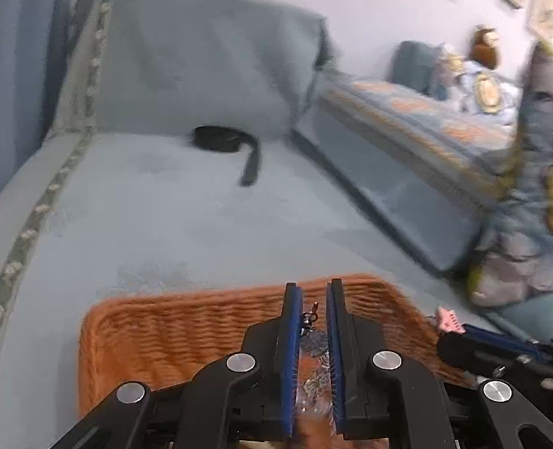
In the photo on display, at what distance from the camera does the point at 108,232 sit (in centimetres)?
46.5

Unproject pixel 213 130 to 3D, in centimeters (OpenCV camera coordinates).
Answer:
(-17.6, -25.5, 94.5)

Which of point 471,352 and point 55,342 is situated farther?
point 55,342

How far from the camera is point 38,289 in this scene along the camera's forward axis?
1.098 ft

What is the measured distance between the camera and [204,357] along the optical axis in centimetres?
29.4

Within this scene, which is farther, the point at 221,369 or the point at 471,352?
the point at 471,352

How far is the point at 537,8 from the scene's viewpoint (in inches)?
50.55

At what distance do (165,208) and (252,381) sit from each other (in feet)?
1.68

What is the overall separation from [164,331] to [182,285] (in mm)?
118

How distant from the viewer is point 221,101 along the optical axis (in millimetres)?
983

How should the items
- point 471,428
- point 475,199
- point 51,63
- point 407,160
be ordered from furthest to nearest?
point 51,63
point 407,160
point 475,199
point 471,428

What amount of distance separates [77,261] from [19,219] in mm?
170

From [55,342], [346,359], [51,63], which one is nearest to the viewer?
[346,359]

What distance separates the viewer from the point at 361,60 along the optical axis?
1.25 m

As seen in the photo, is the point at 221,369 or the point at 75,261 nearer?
the point at 221,369

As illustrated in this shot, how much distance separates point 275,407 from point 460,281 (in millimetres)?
530

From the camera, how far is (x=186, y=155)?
814mm

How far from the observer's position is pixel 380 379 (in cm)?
7.3

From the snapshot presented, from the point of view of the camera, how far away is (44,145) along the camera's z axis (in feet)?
2.48

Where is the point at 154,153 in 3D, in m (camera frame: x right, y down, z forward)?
(-0.293, -0.163, 0.799)

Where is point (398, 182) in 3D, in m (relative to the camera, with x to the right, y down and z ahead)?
(0.234, -0.081, 0.650)

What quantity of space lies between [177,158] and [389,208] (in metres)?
0.48

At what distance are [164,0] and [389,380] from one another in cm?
109.0
